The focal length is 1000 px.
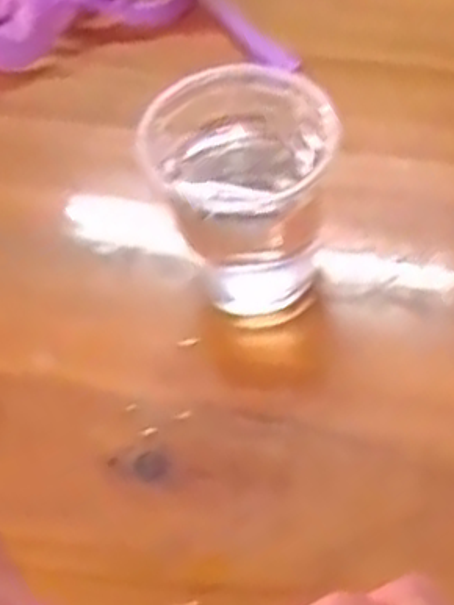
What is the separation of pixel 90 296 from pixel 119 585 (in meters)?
0.119

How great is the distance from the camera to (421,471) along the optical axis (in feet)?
1.050

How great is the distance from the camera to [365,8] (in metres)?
0.474

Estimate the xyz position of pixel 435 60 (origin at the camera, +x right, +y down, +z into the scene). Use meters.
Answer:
(0.094, -0.108, 0.456)

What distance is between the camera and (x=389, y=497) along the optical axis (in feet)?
1.037

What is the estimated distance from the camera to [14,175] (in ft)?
1.385

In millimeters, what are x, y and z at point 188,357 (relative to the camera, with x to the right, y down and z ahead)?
(-14, 21, 368)

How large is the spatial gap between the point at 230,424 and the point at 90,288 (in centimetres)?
8.2

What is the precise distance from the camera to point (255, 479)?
1.079ft

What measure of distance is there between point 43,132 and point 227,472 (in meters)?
0.181

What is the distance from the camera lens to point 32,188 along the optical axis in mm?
417

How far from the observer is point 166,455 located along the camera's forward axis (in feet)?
1.112

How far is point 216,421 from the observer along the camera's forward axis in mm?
346

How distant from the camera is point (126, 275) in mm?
388

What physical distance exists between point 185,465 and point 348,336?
2.96 inches

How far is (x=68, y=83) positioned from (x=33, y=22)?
3.1 centimetres

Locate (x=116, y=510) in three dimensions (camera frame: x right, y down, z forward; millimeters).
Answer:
(-36, 69, 327)
